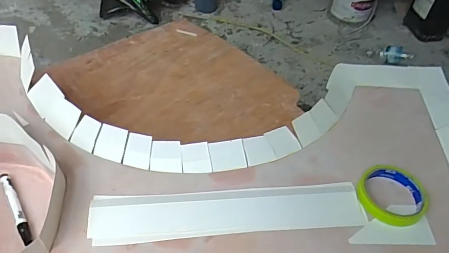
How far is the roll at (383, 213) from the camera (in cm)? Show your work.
Opposite edges: (356, 196), (427, 196)
True size: about 9.6 cm
Apparent size = 427 - 356 = 71 px
Focal length: about 370 px
Depth = focal length * true size / apparent size = 370 * 9.6 / 71 = 50.0 cm
